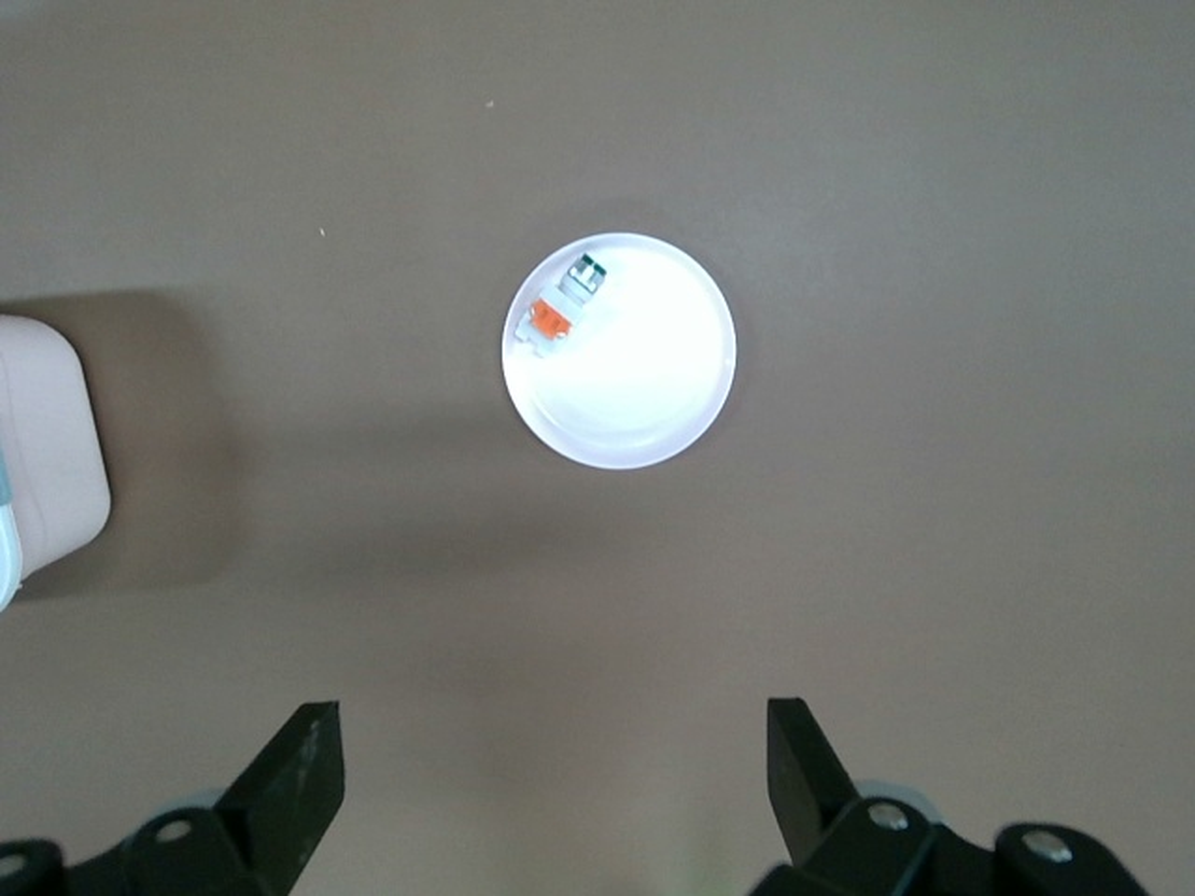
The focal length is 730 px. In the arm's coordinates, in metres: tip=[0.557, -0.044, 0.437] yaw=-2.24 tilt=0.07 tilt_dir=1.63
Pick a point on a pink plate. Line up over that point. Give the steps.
Pink plate: pixel (645, 402)
Where the gripper would land: (613, 435)
Gap right in the picture ~ 0.025 m
Gap up in the picture ~ 0.028 m
Picture right, in the arm's axes = (cos(yaw), sin(yaw)) = (cos(-2.24), sin(-2.24)) = (-0.620, -0.784)
Picture up, in the arm's axes = (-sin(yaw), cos(yaw)) = (0.784, -0.620)
Move = gap right * picture right + gap up * picture up = 0.025 * (-0.620, -0.784) + 0.028 * (0.784, -0.620) = (0.006, -0.037) m
New position = tip + move = (0.557, -0.044) + (0.006, -0.037) = (0.563, -0.081) m
Length of the move = sqrt(0.006**2 + (-0.037)**2) = 0.037 m
Lined up to begin with (within 0.02 m)? 0.037 >= 0.02, so no
